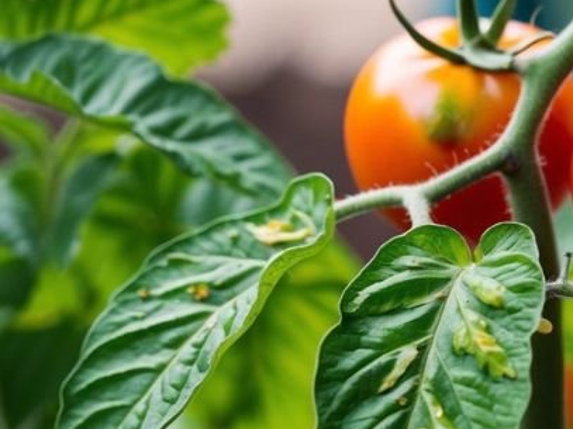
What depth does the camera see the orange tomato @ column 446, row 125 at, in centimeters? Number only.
54.5

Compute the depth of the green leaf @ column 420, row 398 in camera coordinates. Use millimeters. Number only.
481

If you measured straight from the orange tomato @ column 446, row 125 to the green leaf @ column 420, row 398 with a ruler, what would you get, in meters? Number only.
0.094

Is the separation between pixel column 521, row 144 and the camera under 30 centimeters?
No.

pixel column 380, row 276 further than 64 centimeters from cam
No.

